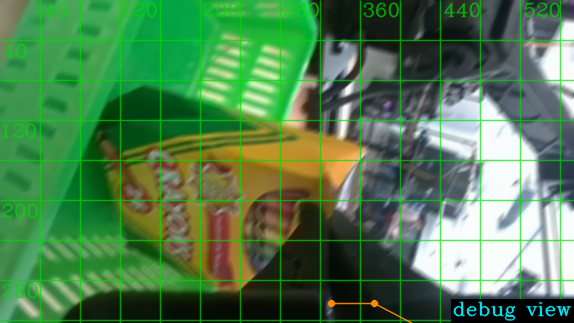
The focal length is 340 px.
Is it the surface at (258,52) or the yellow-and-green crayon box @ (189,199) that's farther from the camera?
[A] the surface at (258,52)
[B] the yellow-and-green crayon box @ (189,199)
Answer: [A] the surface at (258,52)
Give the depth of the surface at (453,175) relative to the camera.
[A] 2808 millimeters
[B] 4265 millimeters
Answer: [B] 4265 millimeters
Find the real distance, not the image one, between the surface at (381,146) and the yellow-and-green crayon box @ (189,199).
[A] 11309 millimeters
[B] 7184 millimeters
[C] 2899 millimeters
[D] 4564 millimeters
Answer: [D] 4564 millimeters
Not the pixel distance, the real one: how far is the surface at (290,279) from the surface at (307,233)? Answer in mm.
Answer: 23 millimeters
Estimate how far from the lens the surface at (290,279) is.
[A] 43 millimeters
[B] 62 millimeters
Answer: [B] 62 millimeters
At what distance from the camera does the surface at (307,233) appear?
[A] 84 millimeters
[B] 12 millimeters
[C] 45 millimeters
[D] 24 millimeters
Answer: [A] 84 millimeters
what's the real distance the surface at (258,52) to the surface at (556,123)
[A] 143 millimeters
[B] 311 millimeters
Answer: [B] 311 millimeters
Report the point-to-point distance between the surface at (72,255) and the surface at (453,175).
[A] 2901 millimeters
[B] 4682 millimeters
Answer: [B] 4682 millimeters
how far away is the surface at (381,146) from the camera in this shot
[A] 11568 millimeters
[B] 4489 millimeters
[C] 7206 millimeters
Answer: [B] 4489 millimeters
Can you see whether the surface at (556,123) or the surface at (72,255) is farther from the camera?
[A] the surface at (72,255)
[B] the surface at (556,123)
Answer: [B] the surface at (556,123)
